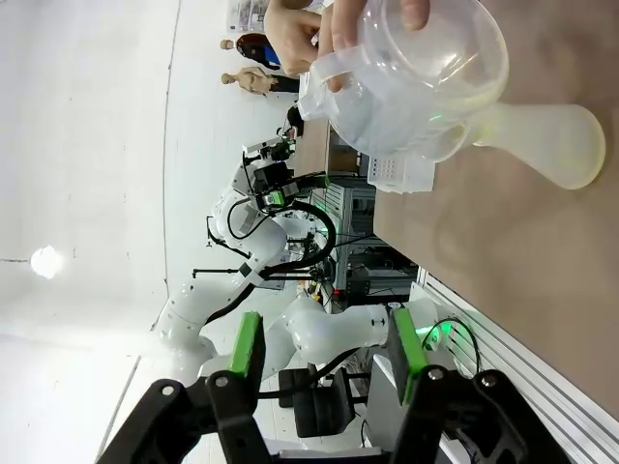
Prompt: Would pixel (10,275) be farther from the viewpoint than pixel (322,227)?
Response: yes

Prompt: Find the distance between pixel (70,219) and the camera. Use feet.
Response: roughly 13.2 feet

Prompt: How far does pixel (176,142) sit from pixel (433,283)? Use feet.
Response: roughly 12.9 feet

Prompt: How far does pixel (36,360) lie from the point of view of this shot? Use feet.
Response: roughly 10.1 feet

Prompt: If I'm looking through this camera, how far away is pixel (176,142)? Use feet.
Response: roughly 13.3 feet

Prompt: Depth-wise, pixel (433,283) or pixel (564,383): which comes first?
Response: pixel (564,383)

